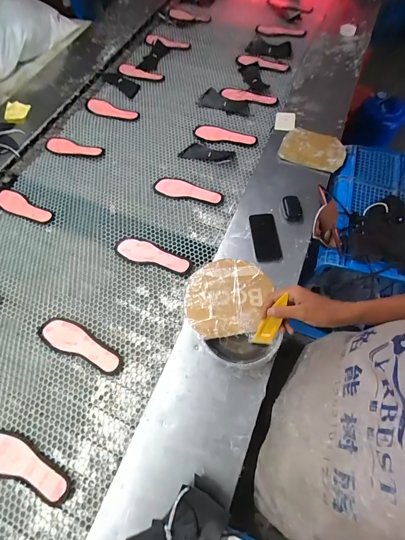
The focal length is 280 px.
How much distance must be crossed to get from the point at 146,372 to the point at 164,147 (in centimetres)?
77.7

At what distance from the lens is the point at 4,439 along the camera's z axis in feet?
2.127

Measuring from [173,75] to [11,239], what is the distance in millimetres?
946

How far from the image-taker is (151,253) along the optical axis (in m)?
0.846

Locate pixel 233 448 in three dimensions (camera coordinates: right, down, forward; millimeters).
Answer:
(68, 389, 608)

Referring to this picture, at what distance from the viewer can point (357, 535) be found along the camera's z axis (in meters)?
0.328

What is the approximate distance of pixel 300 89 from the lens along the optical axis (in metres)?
1.132

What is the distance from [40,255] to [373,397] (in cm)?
90.5

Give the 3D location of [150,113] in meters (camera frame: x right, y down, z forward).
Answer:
(-0.209, -0.625, 1.115)

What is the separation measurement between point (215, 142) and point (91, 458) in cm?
103.8

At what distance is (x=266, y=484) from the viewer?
1.894 feet

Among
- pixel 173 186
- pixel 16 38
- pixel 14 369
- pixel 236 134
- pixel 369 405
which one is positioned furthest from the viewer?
pixel 16 38

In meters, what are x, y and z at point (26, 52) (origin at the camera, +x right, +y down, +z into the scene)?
(-0.771, -0.953, 1.219)

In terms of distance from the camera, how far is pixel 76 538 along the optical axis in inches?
22.68

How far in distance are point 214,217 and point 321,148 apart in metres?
0.448

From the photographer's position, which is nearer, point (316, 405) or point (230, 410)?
point (316, 405)

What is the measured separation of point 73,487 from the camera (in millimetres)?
617

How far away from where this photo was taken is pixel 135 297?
0.798m

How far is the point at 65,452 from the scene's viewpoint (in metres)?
0.641

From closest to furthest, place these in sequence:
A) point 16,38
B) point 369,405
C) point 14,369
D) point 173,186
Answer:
point 369,405, point 14,369, point 173,186, point 16,38

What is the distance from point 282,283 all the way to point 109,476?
61.7cm

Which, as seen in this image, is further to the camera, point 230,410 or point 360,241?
point 360,241

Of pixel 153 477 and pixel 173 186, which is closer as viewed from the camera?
pixel 153 477
